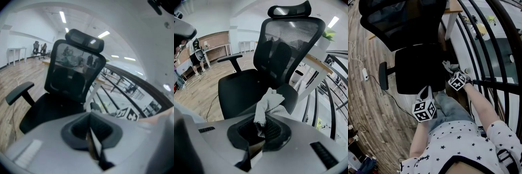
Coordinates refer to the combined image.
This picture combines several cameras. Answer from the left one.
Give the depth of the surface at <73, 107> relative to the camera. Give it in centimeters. 50.3
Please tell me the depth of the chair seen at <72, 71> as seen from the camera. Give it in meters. 0.438
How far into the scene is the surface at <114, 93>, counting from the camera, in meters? 2.390
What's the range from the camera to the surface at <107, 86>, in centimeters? 224.8
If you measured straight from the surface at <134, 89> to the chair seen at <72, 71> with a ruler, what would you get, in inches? 198.8
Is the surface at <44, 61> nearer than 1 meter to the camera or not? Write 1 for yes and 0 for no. 1
